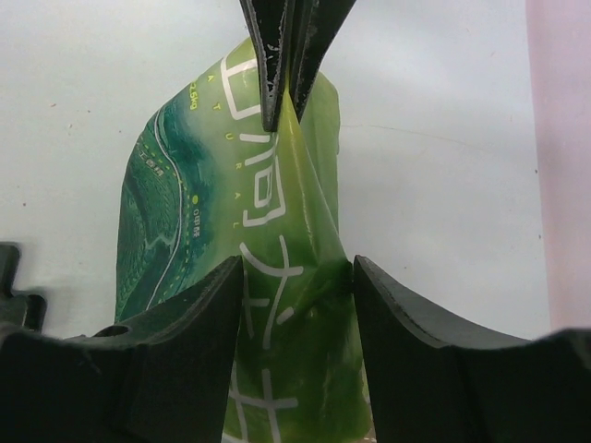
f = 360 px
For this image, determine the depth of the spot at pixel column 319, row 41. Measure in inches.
4.6 inches
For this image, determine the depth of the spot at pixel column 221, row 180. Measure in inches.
6.9 inches
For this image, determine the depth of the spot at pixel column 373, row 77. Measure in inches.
16.1 inches
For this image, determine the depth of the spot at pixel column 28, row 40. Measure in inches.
10.9 inches
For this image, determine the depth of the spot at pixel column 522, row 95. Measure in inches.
20.2 inches
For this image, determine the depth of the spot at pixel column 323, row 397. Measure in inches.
5.1 inches
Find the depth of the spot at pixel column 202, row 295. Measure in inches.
4.0 inches
